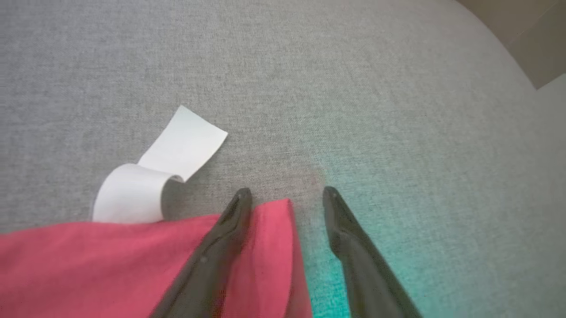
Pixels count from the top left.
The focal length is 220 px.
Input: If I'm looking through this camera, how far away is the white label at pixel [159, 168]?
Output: 0.095m from the camera.
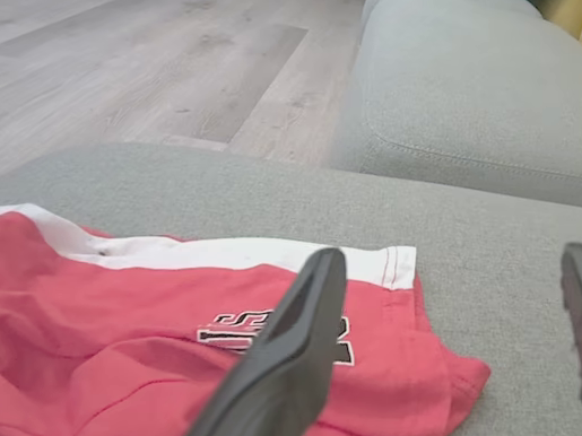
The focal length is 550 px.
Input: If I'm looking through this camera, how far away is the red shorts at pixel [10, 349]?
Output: 0.248m from the camera.
